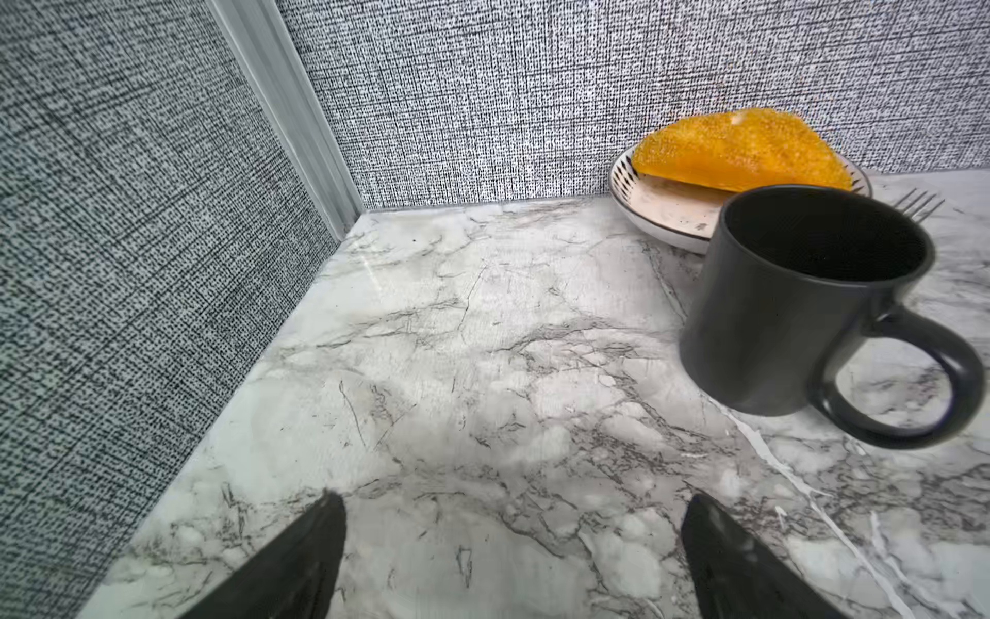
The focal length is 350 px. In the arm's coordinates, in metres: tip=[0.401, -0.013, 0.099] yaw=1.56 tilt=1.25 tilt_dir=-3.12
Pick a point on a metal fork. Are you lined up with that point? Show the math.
Metal fork: at (916, 205)
Where the gripper would land if lowered straight down: (530, 583)
Offset right in the picture ≈ 0.352 m
Offset up in the picture ≈ 0.245 m
Picture right, in the arm's axes = (cos(yaw), sin(yaw)) = (cos(1.56), sin(1.56)) = (0.011, 1.000)
Picture up, in the arm's axes = (-sin(yaw), cos(yaw)) = (-1.000, 0.011)
Move = offset right × picture right + offset up × picture up = 0.352 × (0.011, 1.000) + 0.245 × (-1.000, 0.011) = (-0.241, 0.355) m
Goal = tip + move = (0.401, -0.013) + (-0.241, 0.355) = (0.160, 0.342) m
Length of the move = √((-0.241)² + 0.355²) = 0.429 m
Lined up (within 0.02 m)? 0.429 ≥ 0.02, so no
